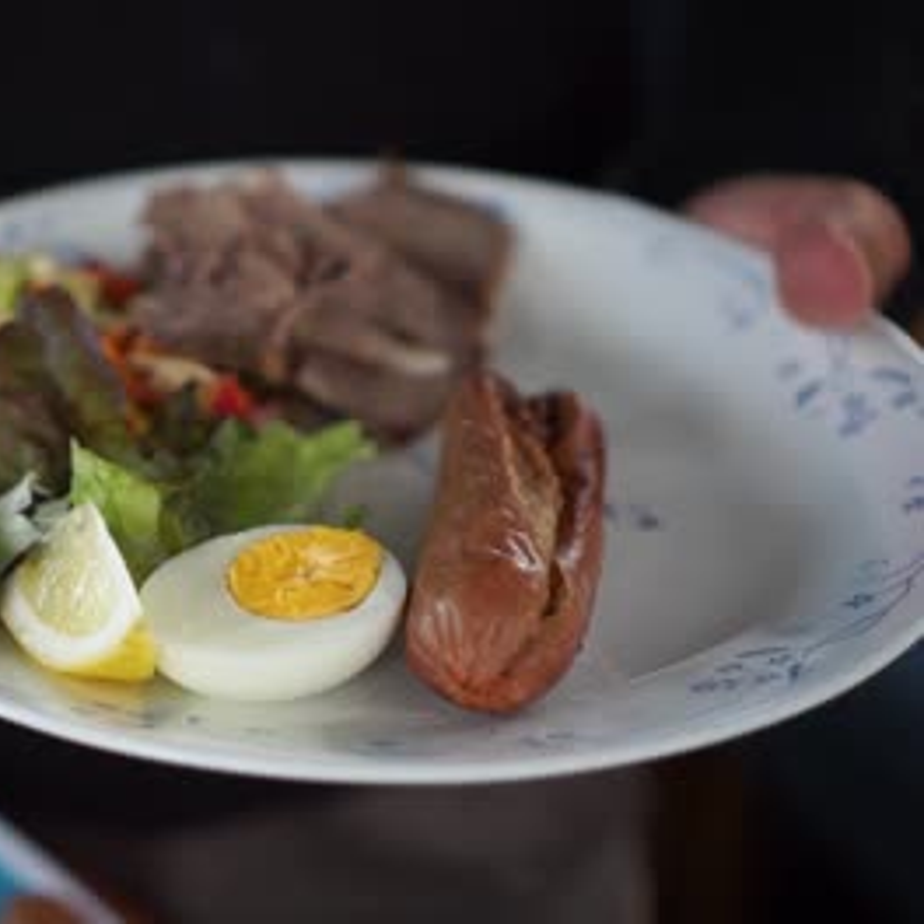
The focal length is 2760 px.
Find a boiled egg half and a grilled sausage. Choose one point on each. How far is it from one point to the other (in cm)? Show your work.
Boiled egg half: pixel (274, 610), depth ≈ 58.8 cm
Grilled sausage: pixel (509, 547), depth ≈ 57.5 cm
Gap in the image plane ≈ 5.0 cm
Depth gap = 58.8 - 57.5 = 1.3 cm
Distance = √(gap in the image plane² + depth gap²) = √(5.0² + 1.3²) = 5.2 cm
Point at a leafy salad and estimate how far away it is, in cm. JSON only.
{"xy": [43, 442], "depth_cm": 62.5}
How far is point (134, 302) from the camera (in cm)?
72.0
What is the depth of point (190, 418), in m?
0.656
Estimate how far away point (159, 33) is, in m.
0.777
